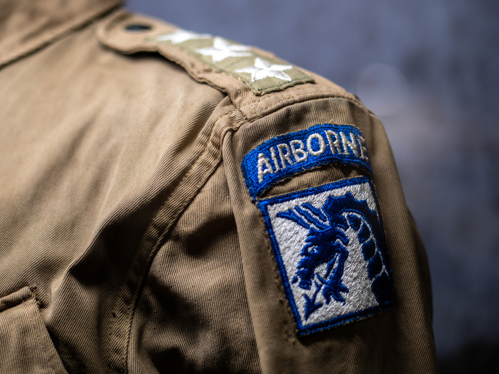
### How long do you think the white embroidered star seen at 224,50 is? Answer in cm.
2.7

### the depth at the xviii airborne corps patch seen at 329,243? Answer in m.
0.157

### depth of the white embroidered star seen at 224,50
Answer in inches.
8.4

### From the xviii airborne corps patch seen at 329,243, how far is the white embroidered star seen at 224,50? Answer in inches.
4.3

